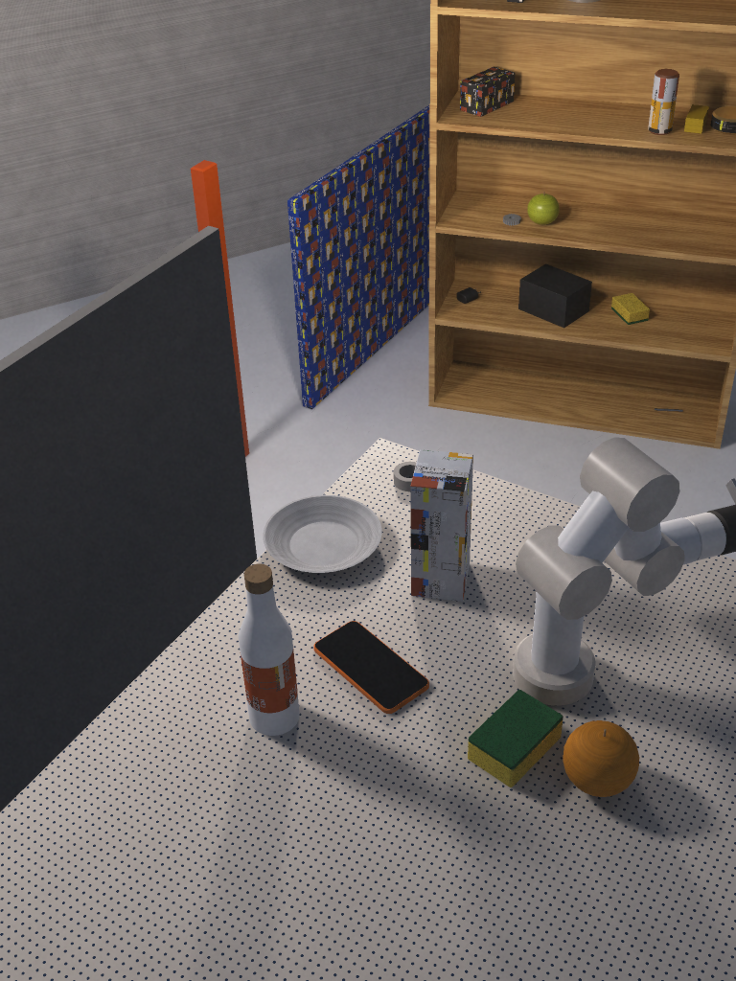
The surface at (556, 221) or the bottle near (267, 657), farther from camera?
Answer: My answer is the surface at (556, 221).
The surface at (509, 561) or the sponge near (515, 738), farther from camera?
Answer: My answer is the surface at (509, 561).
The surface at (331, 340) or the surface at (545, 690), farther from camera?
Answer: My answer is the surface at (331, 340).
The phone near (371, 667) or the surface at (327, 496), farther from camera?
Answer: My answer is the surface at (327, 496).
The surface at (735, 335) or the box near (441, 524), farther from camera?
Answer: My answer is the surface at (735, 335).
Judge whether the surface at (443, 97) lies more than 140 cm away from the camera.
Answer: yes
What's the distance between the sponge near (515, 738) and the box near (441, 524)?
Answer: About 29 cm apart.
